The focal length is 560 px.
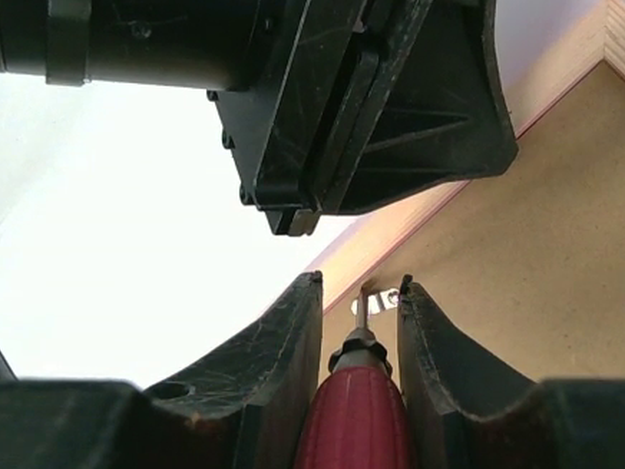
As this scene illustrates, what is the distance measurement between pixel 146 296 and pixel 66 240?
0.065m

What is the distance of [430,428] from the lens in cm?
7.5

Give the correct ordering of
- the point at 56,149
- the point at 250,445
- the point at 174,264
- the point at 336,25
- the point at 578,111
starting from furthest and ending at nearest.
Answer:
the point at 56,149
the point at 174,264
the point at 578,111
the point at 336,25
the point at 250,445

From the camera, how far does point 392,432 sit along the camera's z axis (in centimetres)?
9.6

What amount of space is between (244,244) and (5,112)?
0.601 feet

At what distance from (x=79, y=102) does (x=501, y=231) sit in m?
0.234

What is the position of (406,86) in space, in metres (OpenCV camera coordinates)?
(0.024, -0.038, 0.143)

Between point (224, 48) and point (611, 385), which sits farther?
point (224, 48)

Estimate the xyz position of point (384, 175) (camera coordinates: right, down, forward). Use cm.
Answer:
(2.1, -1.7, 16.3)

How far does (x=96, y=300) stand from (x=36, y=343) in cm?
6.6

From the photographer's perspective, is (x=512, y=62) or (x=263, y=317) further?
(x=512, y=62)

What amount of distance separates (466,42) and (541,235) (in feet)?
0.288

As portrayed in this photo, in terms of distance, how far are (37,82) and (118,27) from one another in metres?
0.260

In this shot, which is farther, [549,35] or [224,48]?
[549,35]

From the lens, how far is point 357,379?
0.365 feet

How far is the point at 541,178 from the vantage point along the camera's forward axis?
19.3cm

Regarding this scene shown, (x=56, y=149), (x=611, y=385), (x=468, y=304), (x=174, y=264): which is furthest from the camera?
(x=56, y=149)

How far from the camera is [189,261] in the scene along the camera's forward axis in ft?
0.945

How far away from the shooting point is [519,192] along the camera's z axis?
197mm

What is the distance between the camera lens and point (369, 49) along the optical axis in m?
0.112

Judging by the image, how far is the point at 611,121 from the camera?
17.8cm

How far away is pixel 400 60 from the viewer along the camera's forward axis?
0.375 feet

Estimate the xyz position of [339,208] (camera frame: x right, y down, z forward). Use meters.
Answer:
(0.007, -0.007, 0.146)
